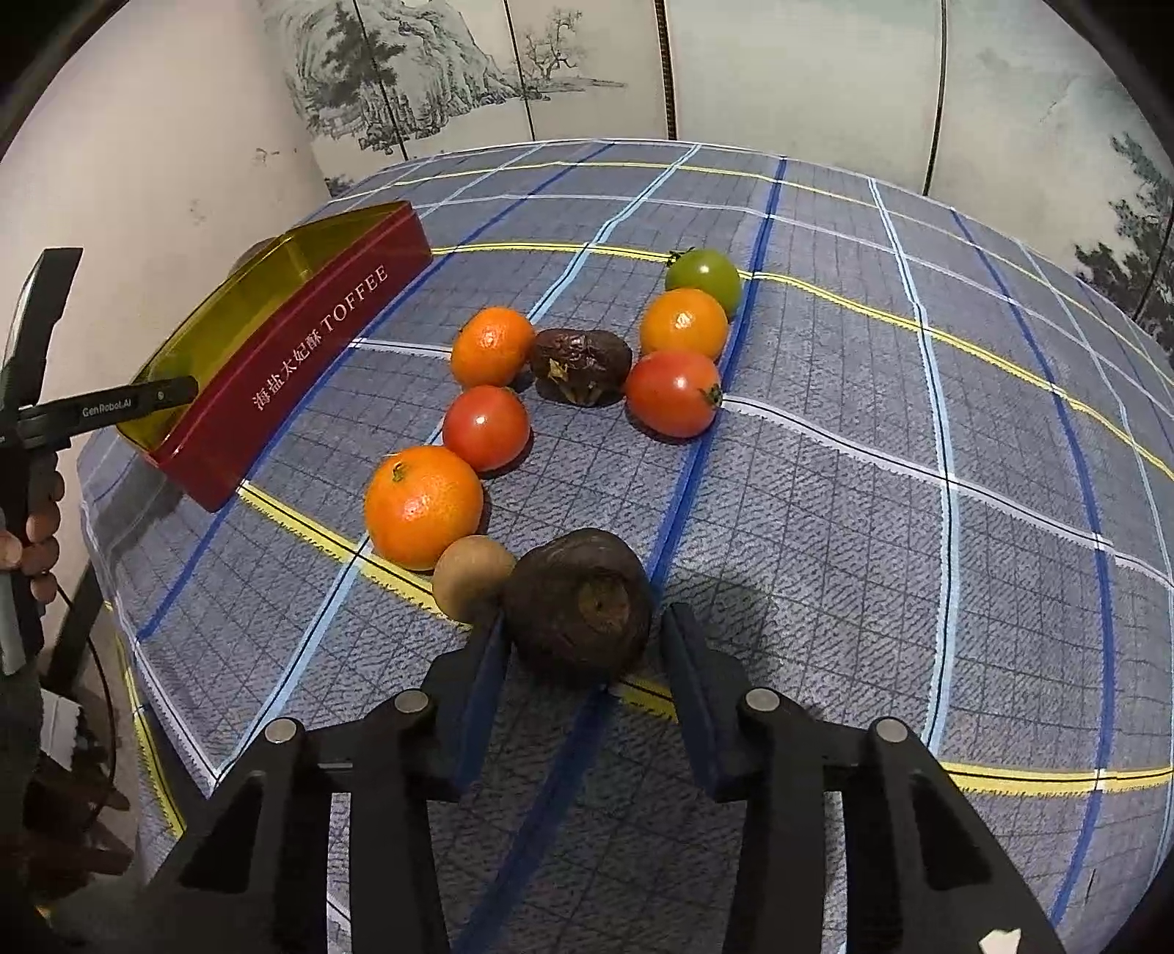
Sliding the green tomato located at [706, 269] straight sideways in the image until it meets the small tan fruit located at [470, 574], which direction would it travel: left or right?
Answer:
left
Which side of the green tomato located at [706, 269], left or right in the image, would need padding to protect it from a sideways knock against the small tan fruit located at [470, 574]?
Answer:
left
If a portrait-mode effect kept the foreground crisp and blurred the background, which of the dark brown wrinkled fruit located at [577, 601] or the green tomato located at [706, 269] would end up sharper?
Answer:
the dark brown wrinkled fruit
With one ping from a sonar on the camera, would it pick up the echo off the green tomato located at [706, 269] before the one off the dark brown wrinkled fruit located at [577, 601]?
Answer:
no
